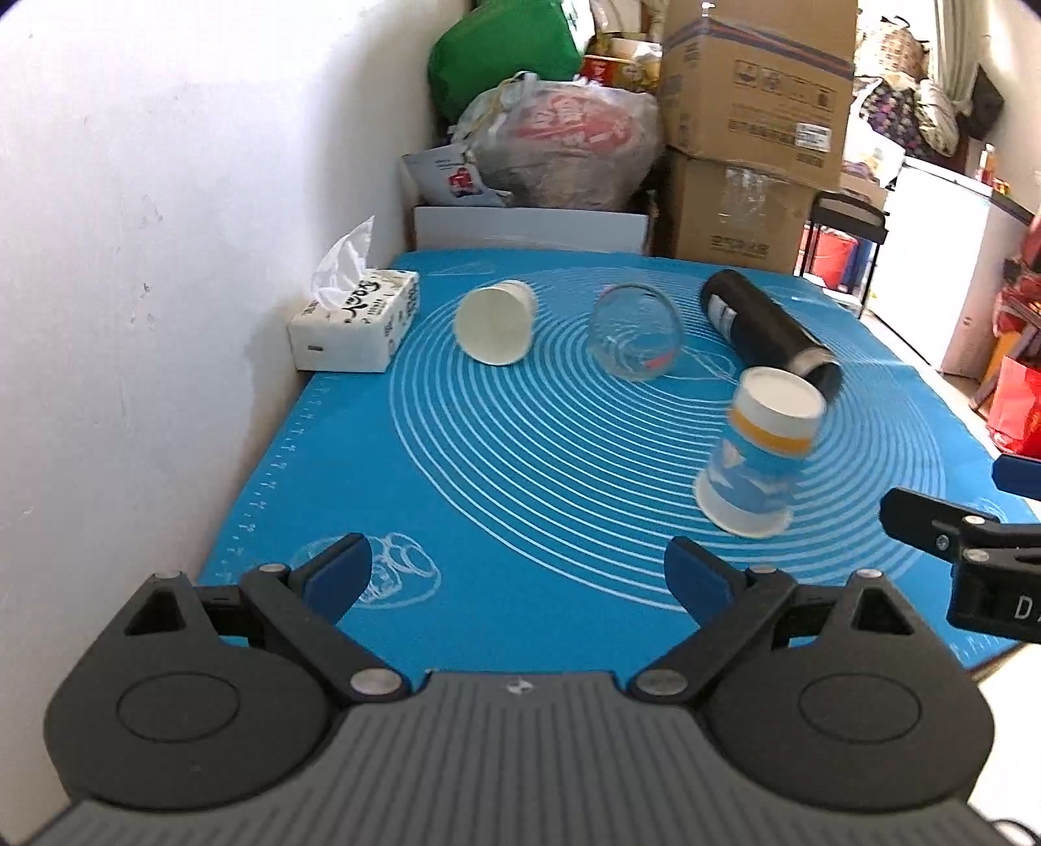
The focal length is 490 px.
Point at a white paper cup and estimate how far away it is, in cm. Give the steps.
Pixel: (493, 324)
Edges: (487, 364), (501, 282)
Size in pixels = √((501 − 487)² + (364 − 282)²) = 83 px
True size ≈ 7.2 cm
Distance from the camera = focal length × true size ÷ size in pixels = 490 × 7.2 ÷ 83 = 42.5 cm
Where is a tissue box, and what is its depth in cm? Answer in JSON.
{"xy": [359, 336], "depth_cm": 38.7}
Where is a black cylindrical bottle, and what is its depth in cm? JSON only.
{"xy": [757, 327], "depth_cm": 40.8}
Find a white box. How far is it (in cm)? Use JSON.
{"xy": [442, 227], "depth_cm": 71.3}
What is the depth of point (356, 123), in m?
0.47
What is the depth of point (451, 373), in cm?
41.4
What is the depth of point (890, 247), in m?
1.79
